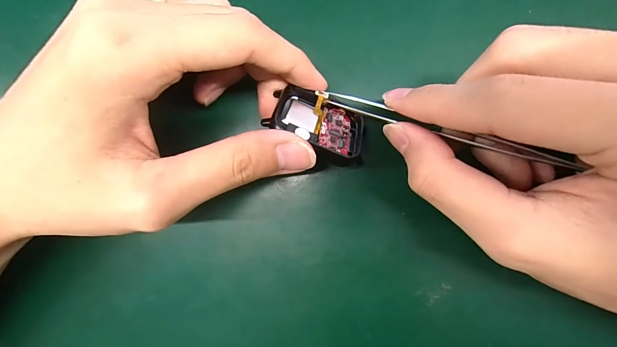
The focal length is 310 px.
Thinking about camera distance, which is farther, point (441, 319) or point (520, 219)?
point (441, 319)

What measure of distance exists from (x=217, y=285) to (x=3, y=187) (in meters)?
0.101

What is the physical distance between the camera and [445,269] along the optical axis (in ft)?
0.530

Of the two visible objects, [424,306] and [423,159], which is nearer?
[423,159]

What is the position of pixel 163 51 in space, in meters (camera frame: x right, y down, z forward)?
(-0.048, -0.041, 0.105)

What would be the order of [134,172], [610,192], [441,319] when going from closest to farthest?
[610,192], [134,172], [441,319]

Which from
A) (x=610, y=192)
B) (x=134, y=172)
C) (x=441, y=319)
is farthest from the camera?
(x=441, y=319)

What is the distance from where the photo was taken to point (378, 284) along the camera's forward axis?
16.6 centimetres

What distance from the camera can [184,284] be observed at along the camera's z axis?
0.174 meters

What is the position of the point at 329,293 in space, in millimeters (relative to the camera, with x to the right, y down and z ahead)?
(11, 63, 167)

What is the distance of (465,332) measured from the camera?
0.531 feet

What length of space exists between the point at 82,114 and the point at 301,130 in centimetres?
8.0

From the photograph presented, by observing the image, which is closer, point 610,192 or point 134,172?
point 610,192

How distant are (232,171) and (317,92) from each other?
61 mm

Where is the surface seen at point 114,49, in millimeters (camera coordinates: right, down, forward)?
(-61, -39, 98)

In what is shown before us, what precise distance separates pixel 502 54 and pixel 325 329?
0.149m

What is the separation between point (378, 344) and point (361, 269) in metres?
0.041

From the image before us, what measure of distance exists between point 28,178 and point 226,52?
8.3 centimetres

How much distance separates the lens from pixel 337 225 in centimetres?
16.6

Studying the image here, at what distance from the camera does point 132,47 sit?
0.100 meters

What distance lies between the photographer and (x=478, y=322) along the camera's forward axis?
16.1cm

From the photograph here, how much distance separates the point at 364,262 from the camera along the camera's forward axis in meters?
0.166

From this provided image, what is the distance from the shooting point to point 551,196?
10.8cm
